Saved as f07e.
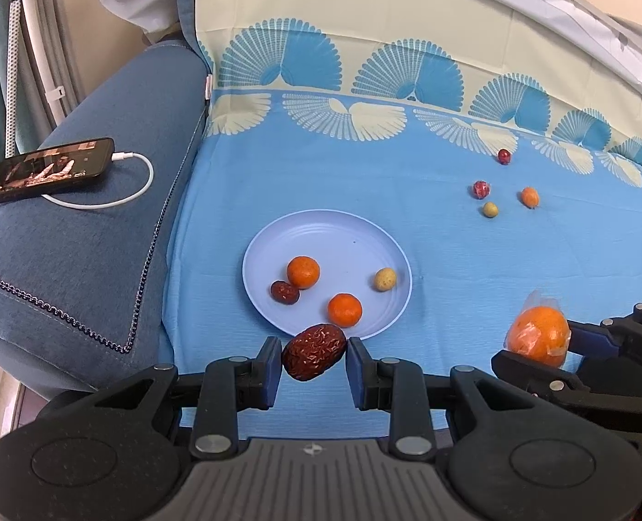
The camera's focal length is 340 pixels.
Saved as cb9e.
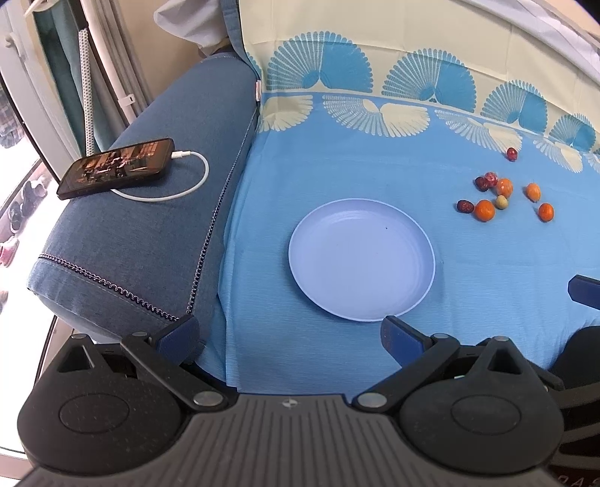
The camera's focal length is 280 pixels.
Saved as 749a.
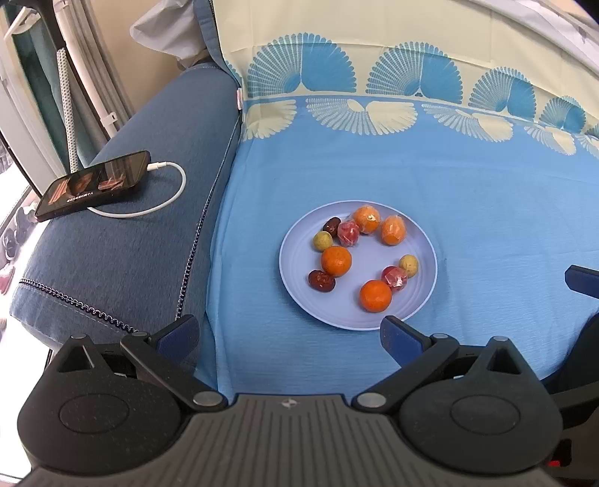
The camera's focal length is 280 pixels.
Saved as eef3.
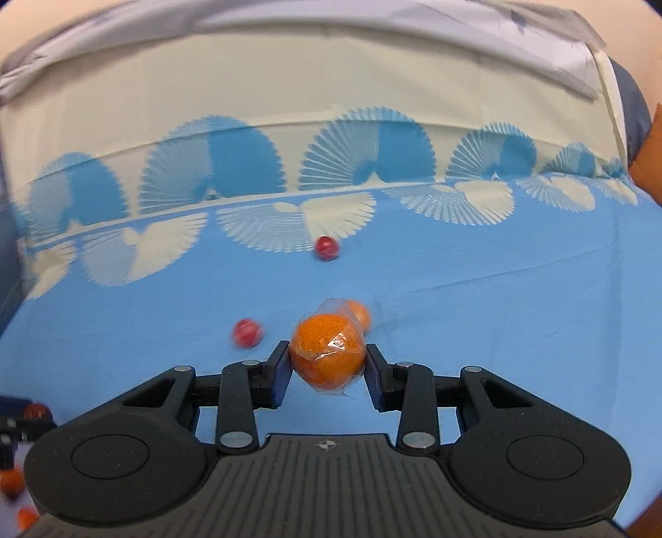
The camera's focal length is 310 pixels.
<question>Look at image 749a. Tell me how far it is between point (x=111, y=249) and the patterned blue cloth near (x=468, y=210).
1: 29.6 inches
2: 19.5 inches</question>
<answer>2</answer>
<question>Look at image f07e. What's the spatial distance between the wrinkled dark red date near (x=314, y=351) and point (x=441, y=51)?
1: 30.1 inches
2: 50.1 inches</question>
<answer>1</answer>
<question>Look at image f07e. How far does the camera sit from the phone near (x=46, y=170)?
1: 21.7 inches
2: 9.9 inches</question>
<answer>2</answer>
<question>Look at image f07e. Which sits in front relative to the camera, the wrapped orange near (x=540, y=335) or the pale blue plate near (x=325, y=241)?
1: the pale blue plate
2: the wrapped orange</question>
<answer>2</answer>
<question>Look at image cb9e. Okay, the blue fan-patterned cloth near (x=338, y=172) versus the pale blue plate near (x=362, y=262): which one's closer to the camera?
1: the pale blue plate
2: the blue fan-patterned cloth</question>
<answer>1</answer>
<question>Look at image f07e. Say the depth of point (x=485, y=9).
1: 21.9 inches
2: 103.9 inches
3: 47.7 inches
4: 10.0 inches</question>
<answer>1</answer>
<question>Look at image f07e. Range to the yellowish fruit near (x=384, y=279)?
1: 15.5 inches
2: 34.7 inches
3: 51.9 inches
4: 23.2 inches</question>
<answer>1</answer>
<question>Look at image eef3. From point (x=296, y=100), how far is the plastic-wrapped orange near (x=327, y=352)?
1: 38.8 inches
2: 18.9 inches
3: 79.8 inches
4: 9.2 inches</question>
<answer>2</answer>
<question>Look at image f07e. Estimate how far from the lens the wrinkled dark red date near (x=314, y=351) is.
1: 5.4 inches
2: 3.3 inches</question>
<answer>1</answer>
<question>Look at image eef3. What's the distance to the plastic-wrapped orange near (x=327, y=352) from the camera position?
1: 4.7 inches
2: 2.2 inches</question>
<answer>1</answer>
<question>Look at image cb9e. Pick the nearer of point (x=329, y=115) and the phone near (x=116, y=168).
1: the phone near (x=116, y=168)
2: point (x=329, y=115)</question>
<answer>1</answer>
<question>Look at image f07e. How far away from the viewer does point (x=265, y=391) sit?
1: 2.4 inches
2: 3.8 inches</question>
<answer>2</answer>
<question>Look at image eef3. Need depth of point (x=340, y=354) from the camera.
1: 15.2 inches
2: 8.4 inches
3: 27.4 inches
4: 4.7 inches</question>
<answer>4</answer>
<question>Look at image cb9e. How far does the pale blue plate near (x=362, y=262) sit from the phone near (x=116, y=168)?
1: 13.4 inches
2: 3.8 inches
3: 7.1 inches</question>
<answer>1</answer>
